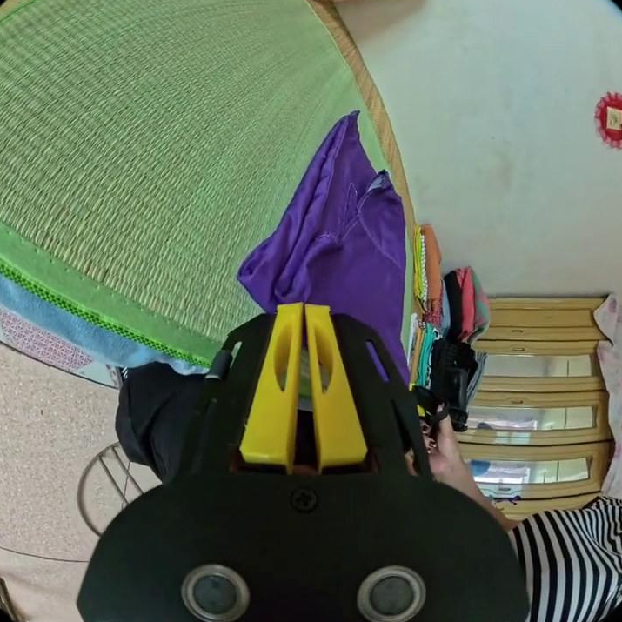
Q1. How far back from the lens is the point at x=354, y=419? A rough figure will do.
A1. 0.07 m.

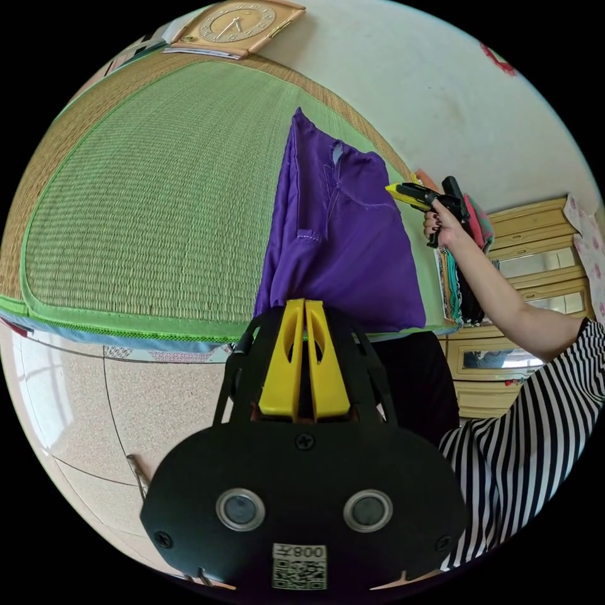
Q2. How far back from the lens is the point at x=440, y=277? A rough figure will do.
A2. 0.68 m.

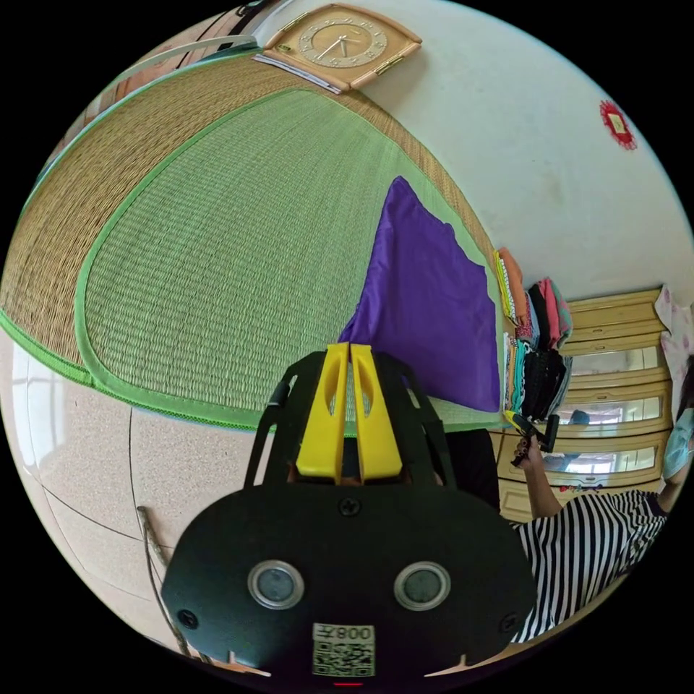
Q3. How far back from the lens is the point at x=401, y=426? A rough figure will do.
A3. 0.07 m.

